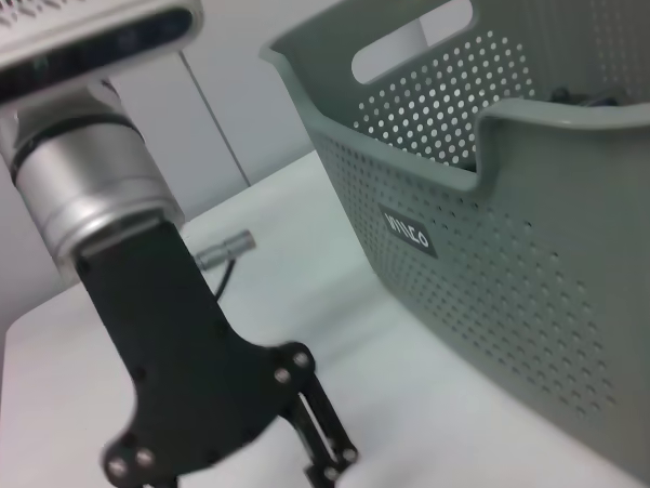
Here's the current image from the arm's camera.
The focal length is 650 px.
<question>The spot at x=267, y=9 — depth (inches)? Say it as you would aloud.</question>
<answer>twenty-nine inches</answer>
<question>How far from the spot at x=525, y=411 is the spot at x=267, y=9 (inches)? Say it as you would aloud.</question>
<answer>twenty-one inches</answer>
<question>Pick the nearer of the spot at x=356, y=379 and the spot at x=168, y=106.</question>
<answer>the spot at x=356, y=379</answer>
